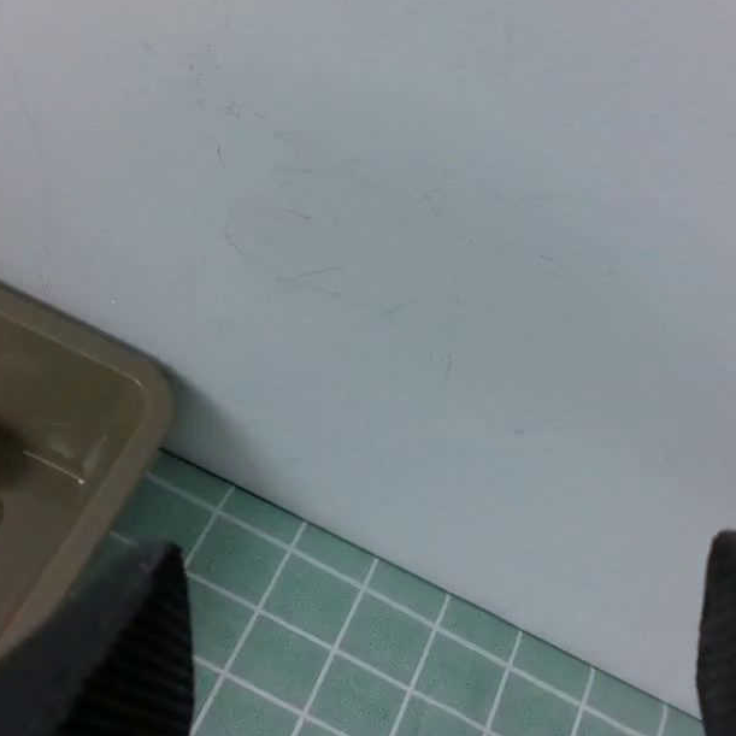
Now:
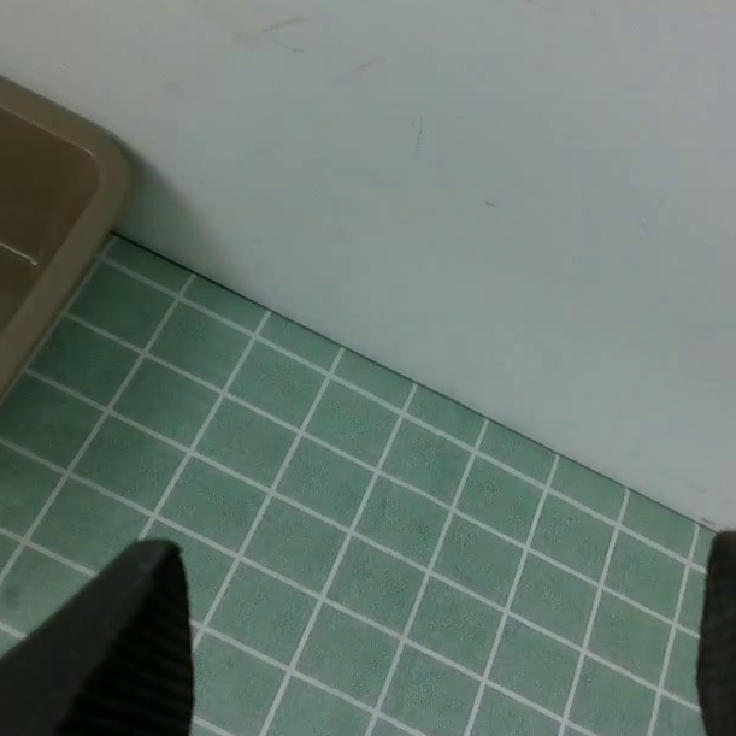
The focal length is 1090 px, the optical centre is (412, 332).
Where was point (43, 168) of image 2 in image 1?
[94, 395]
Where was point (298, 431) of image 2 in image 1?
[331, 649]
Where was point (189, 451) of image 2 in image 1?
[223, 672]
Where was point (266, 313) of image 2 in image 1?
[302, 525]
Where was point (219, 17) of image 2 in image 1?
[261, 267]
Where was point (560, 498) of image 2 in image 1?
[597, 716]
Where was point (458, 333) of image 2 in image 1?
[490, 549]
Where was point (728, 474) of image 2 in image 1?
out of view
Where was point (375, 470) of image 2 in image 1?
[408, 689]
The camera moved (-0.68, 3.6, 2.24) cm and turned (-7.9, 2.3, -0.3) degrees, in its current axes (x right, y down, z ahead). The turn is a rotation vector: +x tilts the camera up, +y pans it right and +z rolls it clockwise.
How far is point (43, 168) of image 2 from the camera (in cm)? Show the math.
In image 1: (94, 395)
Lens distortion: small
With the camera's turn undone = (94, 395) rotated by (7.9, -2.3, 0.3) degrees = (45, 242)
Shift in y = 242 - 168 = 74 px
Pixels from centre = 242 - 332 = -90 px
Depth = (focal length * move down - pixels from centre * move ahead) / shift = (1090 * 3.6 - (-90) * 2.24) / 74 = (3924 - (-201.6)) / 74 = 4125.6 / 74 = 55.8 cm
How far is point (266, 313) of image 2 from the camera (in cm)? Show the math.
In image 1: (302, 525)
Lens distortion: small
With the camera's turn undone = (302, 525) rotated by (7.9, -2.3, 0.3) degrees = (259, 373)
Shift in y = 373 - 313 = 60 px
Pixels from centre = 373 - 332 = 41 px
Depth = (focal length * move down - pixels from centre * move ahead) / shift = (1090 * 3.6 - 41 * 2.24) / 60 = (3924 - 91.84) / 60 = 3832.16 / 60 = 63.9 cm
